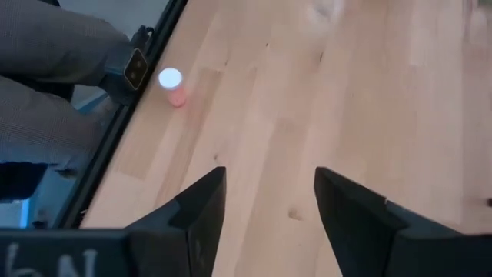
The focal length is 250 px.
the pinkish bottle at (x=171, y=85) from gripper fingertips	8.7 inches
